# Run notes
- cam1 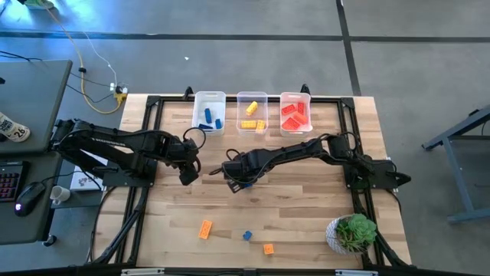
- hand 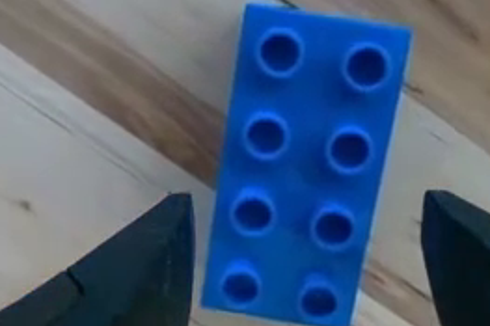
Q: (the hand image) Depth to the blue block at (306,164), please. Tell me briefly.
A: Somewhere near 11.8 cm.
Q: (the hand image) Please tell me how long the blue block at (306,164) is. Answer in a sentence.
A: My estimate is 6.3 cm.
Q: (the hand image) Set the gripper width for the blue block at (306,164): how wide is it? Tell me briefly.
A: Probably around 3.1 cm.
